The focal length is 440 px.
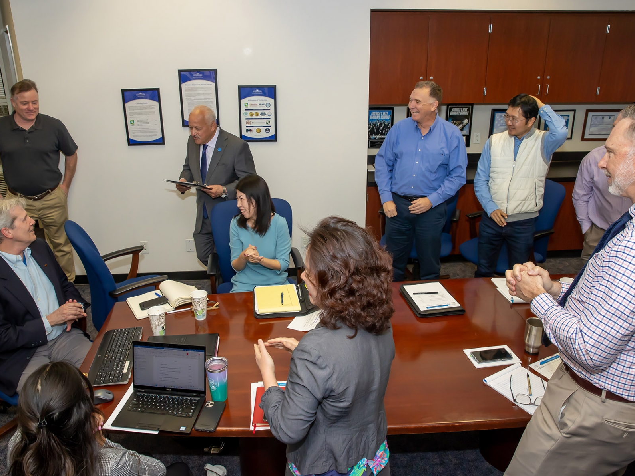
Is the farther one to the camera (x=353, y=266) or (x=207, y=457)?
(x=207, y=457)

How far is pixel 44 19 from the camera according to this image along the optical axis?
3.63m

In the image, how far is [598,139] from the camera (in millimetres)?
5097

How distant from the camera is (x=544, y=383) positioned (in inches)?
66.1

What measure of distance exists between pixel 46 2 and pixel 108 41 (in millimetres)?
546

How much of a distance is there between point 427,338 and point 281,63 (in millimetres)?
2866

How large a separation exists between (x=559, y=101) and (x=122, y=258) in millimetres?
4660

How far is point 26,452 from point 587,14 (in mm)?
5375

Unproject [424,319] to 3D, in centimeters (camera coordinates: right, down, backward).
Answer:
(51, 39, -212)

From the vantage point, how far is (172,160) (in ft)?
13.3

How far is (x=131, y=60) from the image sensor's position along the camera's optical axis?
378 cm

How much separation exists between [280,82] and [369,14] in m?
0.95

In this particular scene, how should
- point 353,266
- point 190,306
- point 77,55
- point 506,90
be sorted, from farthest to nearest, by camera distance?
point 506,90, point 77,55, point 190,306, point 353,266

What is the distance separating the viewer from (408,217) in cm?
349

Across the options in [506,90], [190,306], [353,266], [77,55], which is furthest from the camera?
[506,90]

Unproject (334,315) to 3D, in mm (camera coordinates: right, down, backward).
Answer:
(44, 207, -1190)

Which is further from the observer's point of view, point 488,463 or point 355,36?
point 355,36

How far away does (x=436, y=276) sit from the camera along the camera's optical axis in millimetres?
3601

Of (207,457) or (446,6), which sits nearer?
(207,457)

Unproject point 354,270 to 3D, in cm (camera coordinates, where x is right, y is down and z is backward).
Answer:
(10, 9, -120)

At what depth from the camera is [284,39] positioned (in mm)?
3826

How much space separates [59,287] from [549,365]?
2.43 meters

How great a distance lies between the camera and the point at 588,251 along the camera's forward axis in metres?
3.64
